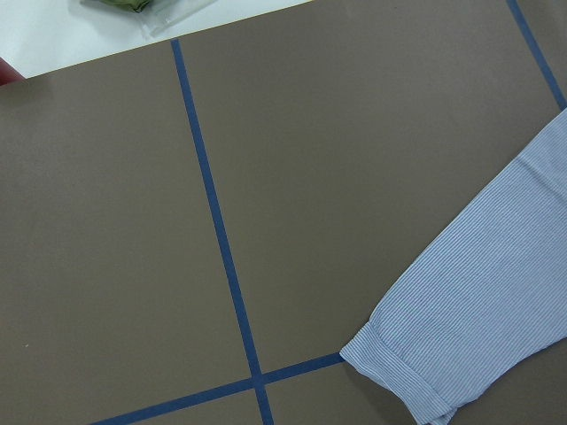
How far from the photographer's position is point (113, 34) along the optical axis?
2.024 feet

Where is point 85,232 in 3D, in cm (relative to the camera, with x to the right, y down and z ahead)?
(-21.3, 1.9, 44.3)

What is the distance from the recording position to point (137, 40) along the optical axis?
24.12 inches

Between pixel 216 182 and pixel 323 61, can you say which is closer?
pixel 216 182

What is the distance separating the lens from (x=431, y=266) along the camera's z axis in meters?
0.418

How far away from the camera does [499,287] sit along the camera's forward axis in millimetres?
410

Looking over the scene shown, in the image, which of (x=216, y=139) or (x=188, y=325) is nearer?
(x=188, y=325)

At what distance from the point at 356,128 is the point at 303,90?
76 mm

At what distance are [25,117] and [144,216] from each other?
7.62 inches

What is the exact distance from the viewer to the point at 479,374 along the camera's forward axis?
38.9cm

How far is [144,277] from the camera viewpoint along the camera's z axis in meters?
0.429

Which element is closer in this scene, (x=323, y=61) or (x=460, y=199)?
(x=460, y=199)

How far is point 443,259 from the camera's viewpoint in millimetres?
418

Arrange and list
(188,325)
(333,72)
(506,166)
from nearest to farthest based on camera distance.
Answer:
1. (188,325)
2. (506,166)
3. (333,72)

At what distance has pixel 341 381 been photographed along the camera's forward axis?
1.306 feet

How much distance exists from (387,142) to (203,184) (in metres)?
0.208

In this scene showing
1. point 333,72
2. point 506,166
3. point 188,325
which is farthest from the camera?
point 333,72

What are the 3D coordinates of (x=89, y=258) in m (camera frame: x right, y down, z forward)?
(-0.205, 0.047, 0.436)

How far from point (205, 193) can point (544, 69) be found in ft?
1.337

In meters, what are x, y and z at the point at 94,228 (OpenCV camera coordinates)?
(-0.204, 0.015, 0.443)

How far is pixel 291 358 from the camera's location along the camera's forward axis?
1.328 feet

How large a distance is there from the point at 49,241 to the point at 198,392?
0.227m

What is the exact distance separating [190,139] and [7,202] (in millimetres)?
214
